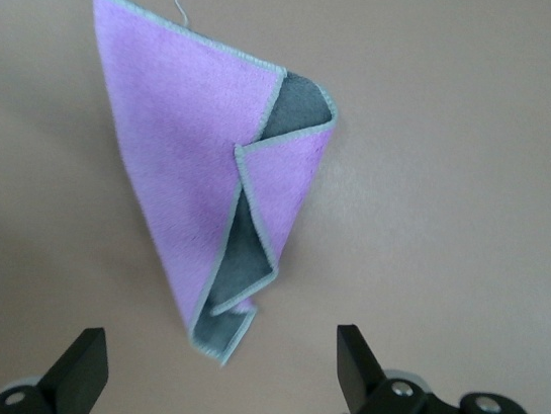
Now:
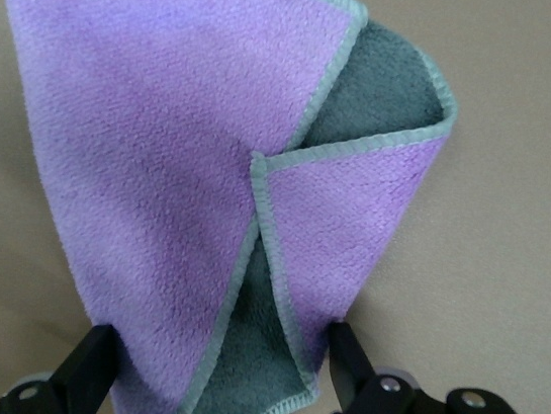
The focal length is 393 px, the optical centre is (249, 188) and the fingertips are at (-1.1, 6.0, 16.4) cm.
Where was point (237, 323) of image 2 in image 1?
[234, 236]
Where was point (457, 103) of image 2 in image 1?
[338, 111]
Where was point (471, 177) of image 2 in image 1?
[353, 147]
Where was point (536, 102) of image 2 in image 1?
[385, 104]
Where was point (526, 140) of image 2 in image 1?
[382, 124]
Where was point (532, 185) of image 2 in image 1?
[387, 149]
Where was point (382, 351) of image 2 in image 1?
[313, 251]
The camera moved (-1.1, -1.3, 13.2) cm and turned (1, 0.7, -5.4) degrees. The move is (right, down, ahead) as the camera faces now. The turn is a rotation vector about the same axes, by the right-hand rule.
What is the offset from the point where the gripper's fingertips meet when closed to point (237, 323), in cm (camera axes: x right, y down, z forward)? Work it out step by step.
Match in image 1: (234, 236)
Lens distortion: small
With the camera's turn undone = (234, 236) rotated by (-1, -0.7, 5.4) degrees = (224, 241)
Shift in y = 241 − 323 = -82 px
Pixels from centre = 241 − 188 = 53 px
Depth = (focal length × move down − pixels from centre × move ahead) / shift = (393 × (-1.3) − 53 × 13.2) / (-82) = (-510.9 − 699.6) / (-82) = -1210.5 / (-82) = 14.8 cm
Right of the camera = (x − centre x) × depth / focal length = (237 − 249) × 14.8 / 393 = -0.5 cm
Down from the camera = (y − centre y) × depth / focal length = (323 − 188) × 14.8 / 393 = 5.1 cm
From the fingertips = (right, down, depth) − fingertips = (-0.5, 5.1, 14.8) − (-1.1, 6.0, 16.4) = (0.6, -0.9, -1.6) cm
Between the fingers? maybe
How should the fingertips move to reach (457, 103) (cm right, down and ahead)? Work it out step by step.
Match in image 1: (338, 111)
Lens distortion: small
With the camera's turn undone = (338, 111) rotated by (-1, -0.7, 5.4) degrees = (339, 127)
Shift in x = 339 − 457 = -118 px
Pixels from centre = 339 − 249 = 90 px
Depth = (focal length × move right − pixels from centre × move ahead) / shift = (393 × (-1.1) − 90 × 13.2) / (-118) = (-432.3 − 1188) / (-118) = -1620.3 / (-118) = 13.7 cm
Right of the camera = (x − centre x) × depth / focal length = (457 − 249) × 13.7 / 393 = 7.3 cm
Down from the camera = (y − centre y) × depth / focal length = (103 − 188) × 13.7 / 393 = -3.0 cm
From the fingertips = (right, down, depth) − fingertips = (7.3, -3.0, 13.7) − (-1.1, 6.0, 16.4) = (8.4, -9.0, -2.7) cm
Between the fingers? no
